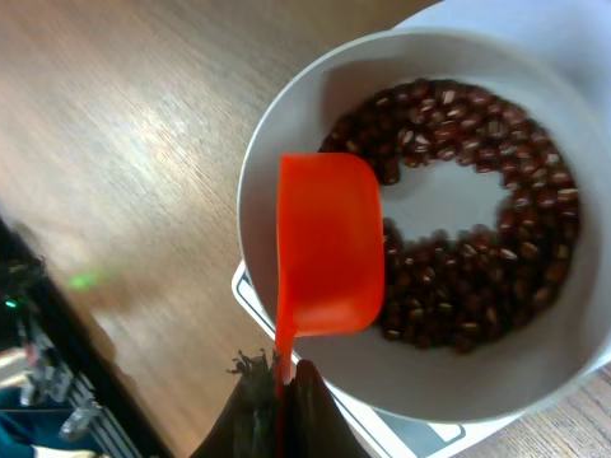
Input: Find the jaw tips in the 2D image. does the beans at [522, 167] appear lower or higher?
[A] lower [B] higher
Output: [B] higher
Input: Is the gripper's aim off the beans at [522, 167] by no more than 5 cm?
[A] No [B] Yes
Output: [A] No
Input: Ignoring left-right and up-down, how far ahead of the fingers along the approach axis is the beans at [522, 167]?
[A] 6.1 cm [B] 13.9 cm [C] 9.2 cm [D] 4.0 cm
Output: [A] 6.1 cm
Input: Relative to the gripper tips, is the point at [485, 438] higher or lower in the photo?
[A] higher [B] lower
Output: [B] lower
